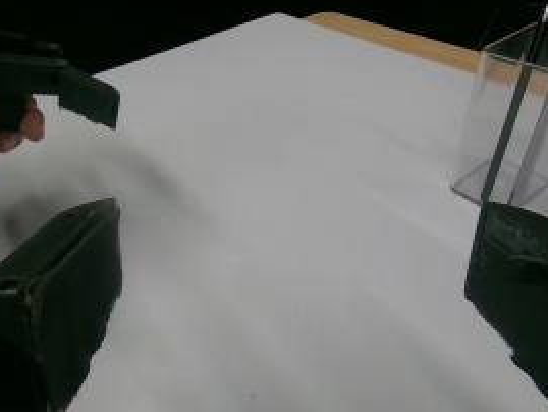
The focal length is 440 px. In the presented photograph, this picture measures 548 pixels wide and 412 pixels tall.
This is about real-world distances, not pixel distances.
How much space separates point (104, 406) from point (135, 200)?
16.0cm

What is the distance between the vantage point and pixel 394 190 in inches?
12.78

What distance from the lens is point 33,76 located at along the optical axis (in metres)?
0.25

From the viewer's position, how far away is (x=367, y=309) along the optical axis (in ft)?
0.82

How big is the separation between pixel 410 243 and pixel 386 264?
2.4 centimetres

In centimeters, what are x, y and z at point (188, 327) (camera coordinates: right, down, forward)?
(-4.8, 6.8, 24.5)

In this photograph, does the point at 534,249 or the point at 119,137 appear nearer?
the point at 534,249

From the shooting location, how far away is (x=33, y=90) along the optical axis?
10.08 inches

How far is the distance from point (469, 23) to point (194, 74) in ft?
4.03

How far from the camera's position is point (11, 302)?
0.06 m

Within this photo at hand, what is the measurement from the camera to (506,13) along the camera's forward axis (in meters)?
1.38

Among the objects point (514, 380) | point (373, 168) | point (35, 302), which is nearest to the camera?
point (35, 302)

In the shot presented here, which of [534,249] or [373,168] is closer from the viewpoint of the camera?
[534,249]

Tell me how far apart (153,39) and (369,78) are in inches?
28.92

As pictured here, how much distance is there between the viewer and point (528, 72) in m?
0.24

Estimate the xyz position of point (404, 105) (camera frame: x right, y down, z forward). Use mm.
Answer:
(120, -93, 416)

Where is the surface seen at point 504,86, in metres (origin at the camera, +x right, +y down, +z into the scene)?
(0.128, -0.067, 0.254)

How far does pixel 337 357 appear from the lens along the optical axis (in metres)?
0.23

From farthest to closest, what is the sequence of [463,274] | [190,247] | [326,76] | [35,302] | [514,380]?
[326,76], [190,247], [463,274], [514,380], [35,302]

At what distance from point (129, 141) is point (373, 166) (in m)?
0.22

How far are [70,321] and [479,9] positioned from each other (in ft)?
5.22

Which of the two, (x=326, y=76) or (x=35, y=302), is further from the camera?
(x=326, y=76)

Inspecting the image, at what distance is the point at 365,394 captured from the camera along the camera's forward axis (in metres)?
0.21
